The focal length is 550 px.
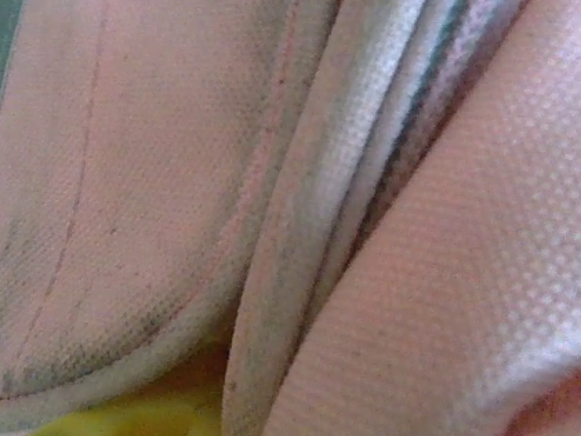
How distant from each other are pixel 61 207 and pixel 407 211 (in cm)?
5.7

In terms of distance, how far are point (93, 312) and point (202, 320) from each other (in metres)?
0.02

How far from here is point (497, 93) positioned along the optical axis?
0.06m

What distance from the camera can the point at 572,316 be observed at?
0.05 m

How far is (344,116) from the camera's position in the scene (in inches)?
2.59

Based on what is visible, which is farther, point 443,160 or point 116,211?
point 116,211

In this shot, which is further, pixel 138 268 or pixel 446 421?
pixel 138 268

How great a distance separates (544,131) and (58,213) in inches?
2.82

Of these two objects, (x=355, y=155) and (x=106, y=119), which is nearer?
(x=355, y=155)

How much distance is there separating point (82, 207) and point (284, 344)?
0.135ft

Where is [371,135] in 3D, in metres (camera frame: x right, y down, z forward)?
(0.010, -0.010, 0.067)

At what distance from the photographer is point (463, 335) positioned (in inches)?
2.19

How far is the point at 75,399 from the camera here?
0.08 meters

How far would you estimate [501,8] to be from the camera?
0.07 meters

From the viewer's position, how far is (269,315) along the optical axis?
70 millimetres

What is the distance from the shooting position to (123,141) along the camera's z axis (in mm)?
87

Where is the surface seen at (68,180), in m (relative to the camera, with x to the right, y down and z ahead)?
(-0.037, -0.006, 0.089)

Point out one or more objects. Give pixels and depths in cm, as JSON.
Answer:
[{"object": "woven pink backpack", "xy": [519, 262], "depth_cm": 5.6}]
